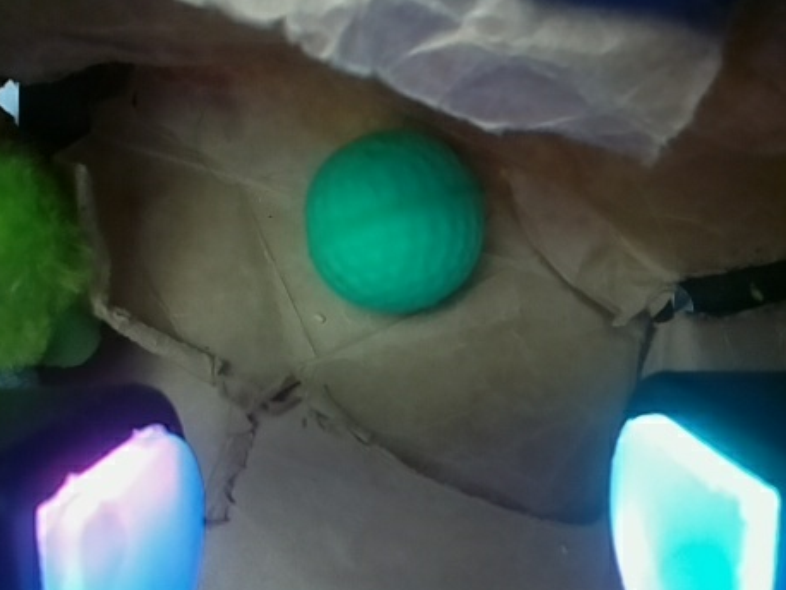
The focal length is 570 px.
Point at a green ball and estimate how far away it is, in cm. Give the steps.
Location: (395, 223)
Edges: (394, 131), (394, 314)
Size in the image = 314 - 131 = 183 px
True size ~ 4.0 cm
Depth = focal length * true size / size in the image = 570 * 4.0 / 183 = 12.5 cm
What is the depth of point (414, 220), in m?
0.12
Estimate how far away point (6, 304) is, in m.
0.09
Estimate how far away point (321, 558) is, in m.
0.12
